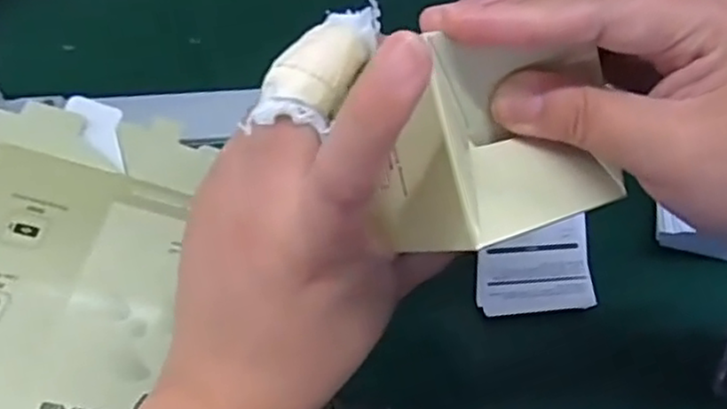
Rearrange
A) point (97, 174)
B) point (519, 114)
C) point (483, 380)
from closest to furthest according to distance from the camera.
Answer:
point (519, 114)
point (483, 380)
point (97, 174)

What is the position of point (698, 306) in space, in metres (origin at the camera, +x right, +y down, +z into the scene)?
(0.162, 0.050, 0.319)

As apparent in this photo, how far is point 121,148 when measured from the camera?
41.0cm

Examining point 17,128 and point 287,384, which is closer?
point 287,384

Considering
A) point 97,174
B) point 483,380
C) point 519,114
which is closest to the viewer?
point 519,114

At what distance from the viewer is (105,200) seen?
388 millimetres

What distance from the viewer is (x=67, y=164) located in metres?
0.394

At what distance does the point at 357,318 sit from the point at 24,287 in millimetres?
197

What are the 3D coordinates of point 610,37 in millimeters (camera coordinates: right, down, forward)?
(68, -46, 182)

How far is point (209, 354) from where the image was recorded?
23.2 cm

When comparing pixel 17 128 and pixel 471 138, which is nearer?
pixel 471 138

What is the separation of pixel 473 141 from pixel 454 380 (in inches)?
7.03

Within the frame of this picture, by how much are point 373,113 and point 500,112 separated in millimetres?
58

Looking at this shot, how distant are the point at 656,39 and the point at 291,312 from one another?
0.129 m

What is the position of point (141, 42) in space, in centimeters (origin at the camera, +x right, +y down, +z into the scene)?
(-17.5, -13.4, 61.8)

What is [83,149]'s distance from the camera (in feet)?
1.317

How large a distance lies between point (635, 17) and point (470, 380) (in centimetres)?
22.1

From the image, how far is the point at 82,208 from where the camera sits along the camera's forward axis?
383 millimetres

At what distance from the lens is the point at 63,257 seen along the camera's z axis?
368 mm

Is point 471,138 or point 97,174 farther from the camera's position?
point 97,174

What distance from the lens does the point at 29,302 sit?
0.354 m

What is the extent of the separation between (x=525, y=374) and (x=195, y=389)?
17.8 centimetres

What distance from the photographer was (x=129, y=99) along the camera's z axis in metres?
0.438
